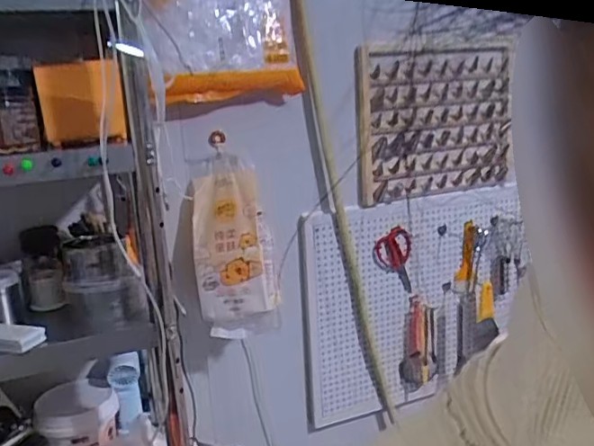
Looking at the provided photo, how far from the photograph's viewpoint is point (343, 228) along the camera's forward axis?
116.9cm

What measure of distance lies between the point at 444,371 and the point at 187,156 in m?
0.800

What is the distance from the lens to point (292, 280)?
1.117 m

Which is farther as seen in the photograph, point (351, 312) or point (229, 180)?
point (351, 312)

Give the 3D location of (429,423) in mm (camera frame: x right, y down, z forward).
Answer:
(120, 182, 513)

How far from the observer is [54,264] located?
0.885m

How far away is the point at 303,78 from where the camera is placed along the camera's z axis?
3.510 feet

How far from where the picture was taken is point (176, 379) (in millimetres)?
842

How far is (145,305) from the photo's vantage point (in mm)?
816

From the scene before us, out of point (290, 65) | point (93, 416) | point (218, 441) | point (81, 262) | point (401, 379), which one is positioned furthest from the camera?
point (401, 379)

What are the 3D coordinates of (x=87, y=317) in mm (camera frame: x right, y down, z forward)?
(-296, 134, 803)

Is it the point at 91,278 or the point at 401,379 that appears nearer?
the point at 91,278

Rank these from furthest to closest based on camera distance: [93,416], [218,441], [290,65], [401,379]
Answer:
[401,379]
[218,441]
[290,65]
[93,416]

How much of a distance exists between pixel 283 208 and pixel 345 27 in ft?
1.203

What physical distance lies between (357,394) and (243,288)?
447 mm

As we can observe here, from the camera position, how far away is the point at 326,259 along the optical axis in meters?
1.162

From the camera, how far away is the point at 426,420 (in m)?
0.518

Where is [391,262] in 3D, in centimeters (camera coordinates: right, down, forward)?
(20.6, 8.6, 124.1)

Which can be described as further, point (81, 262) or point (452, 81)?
point (452, 81)

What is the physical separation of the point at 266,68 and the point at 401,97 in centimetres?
31.2

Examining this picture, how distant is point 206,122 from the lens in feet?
3.373

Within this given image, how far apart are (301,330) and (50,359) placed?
0.546 metres

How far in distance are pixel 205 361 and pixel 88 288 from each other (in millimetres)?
368
